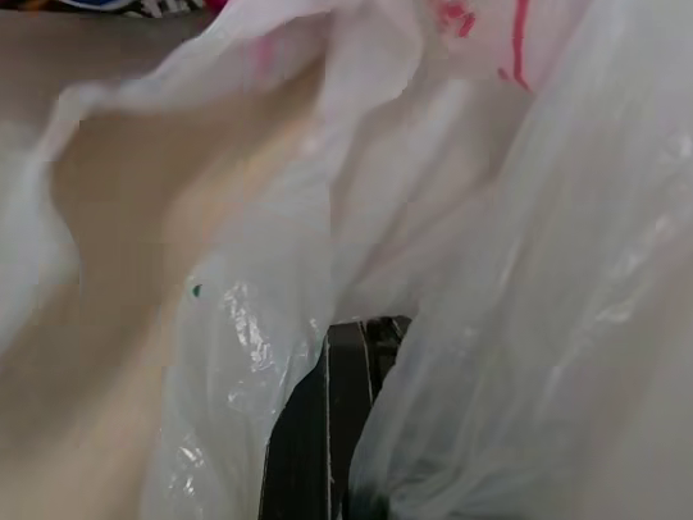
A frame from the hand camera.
camera depth of the point at column 354, row 493:
2 inches
the point at column 309, row 383 depth estimate:
3 inches
Euclidean distance the point at column 332, row 313 to the point at column 338, row 406:
1 inch
the point at column 296, row 377 range from camera:
3 inches
farther item, the point at column 338, row 406 vs the point at column 332, row 313:
The point at column 332, row 313
distance the point at column 285, row 381 to the point at column 354, row 493:
1 inch
depth reading for the point at column 285, row 381:
3 inches
